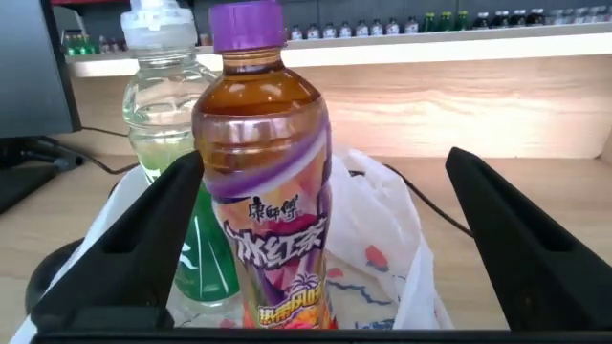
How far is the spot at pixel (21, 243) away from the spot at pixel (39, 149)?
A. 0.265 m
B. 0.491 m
A
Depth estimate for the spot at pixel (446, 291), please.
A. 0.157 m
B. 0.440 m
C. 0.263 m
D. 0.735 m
C
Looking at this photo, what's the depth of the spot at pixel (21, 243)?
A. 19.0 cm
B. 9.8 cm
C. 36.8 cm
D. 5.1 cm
C
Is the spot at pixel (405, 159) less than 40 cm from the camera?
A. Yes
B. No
B
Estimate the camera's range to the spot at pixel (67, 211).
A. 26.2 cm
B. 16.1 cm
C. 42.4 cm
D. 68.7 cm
C
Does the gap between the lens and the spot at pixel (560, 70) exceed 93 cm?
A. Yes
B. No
B
